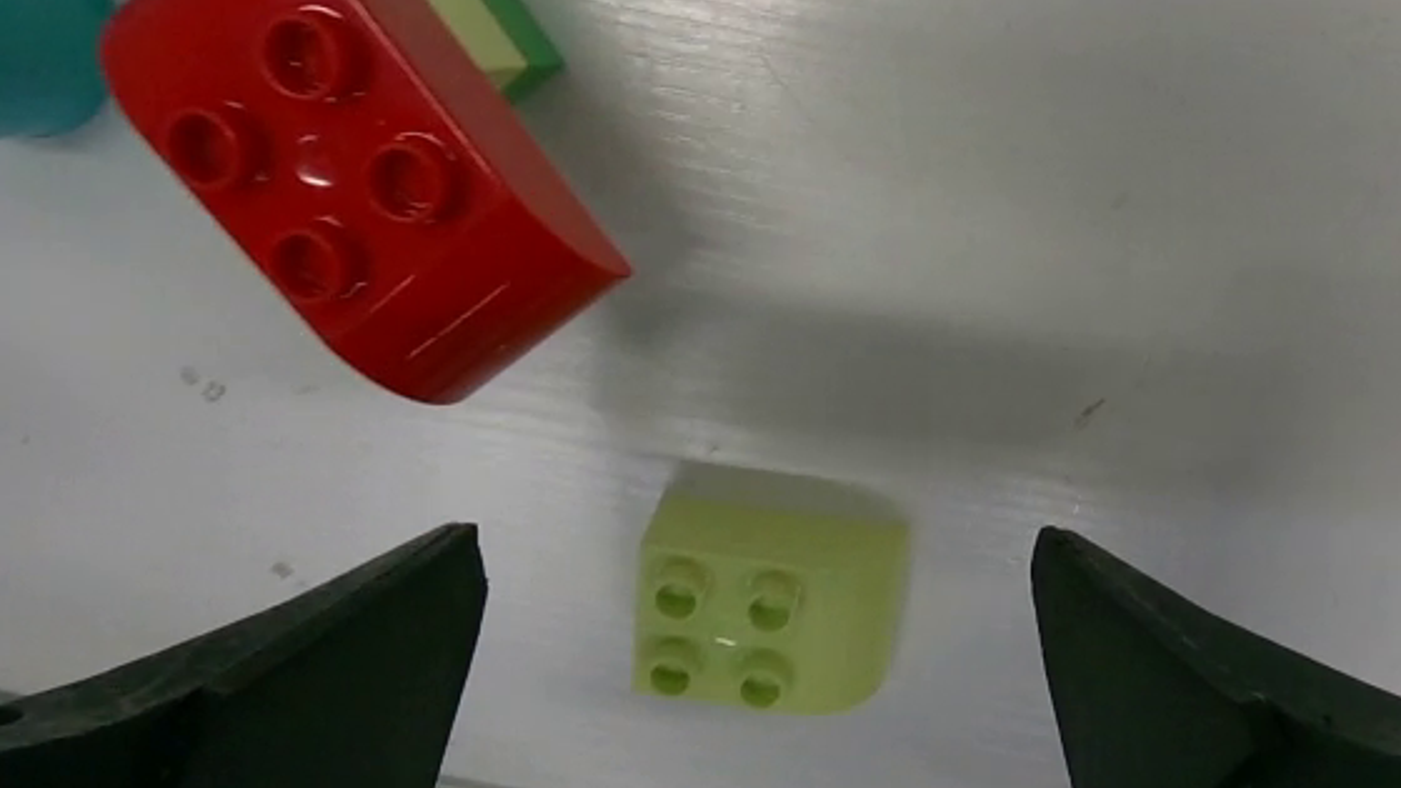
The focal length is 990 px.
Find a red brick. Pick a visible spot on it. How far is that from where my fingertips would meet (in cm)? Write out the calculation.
Where the fingertips would meet: pixel (753, 554), depth ≈ 14.9 cm
Red brick: pixel (346, 123), depth ≈ 10.7 cm
Ahead = object depth − fingertip depth = 10.7 − 14.9 = -4.2 cm
Right of the fingertips ≈ -4.3 cm
Down from the fingertips ≈ -5.2 cm
Distance = √(ahead² + right² + down²) = √((-4.2)² + (-4.3)² + (-5.2)²) = 7.9 cm
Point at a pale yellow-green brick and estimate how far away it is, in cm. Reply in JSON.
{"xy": [771, 624], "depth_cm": 16.9}
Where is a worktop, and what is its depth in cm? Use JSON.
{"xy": [1222, 211], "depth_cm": 15.9}
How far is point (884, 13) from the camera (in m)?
0.152
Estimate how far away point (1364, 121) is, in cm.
15.2
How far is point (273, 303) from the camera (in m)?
0.177
